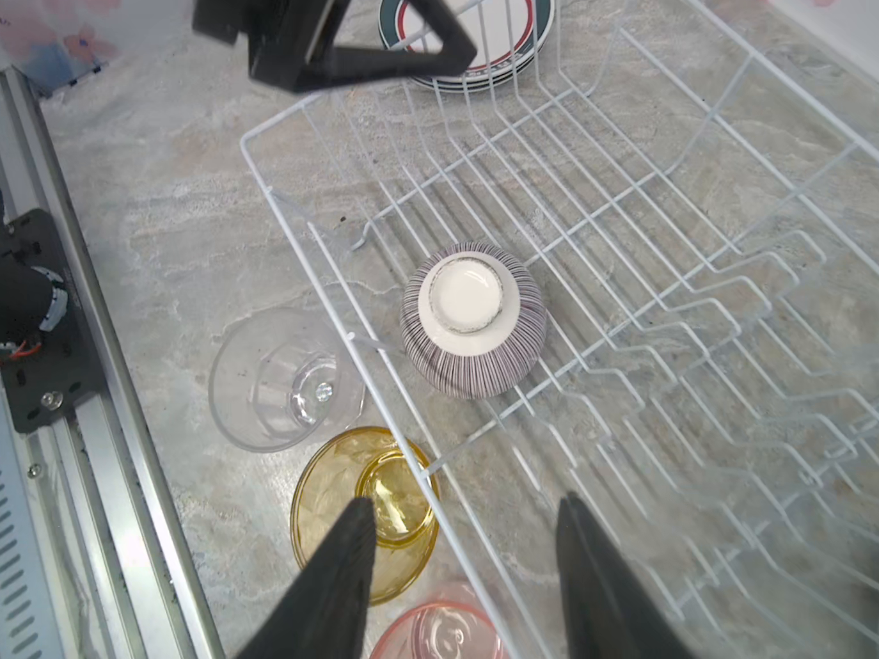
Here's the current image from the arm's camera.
quick check: the dish rack located at <815, 380> left or right of the tool tip
right
Current distance from fingertips to the bowl located at <474, 313>? Give it in metres.
0.185
Compute the distance along the gripper's forward axis from the finger tips to the dish rack located at <815, 380>. Give it in metres.
0.194
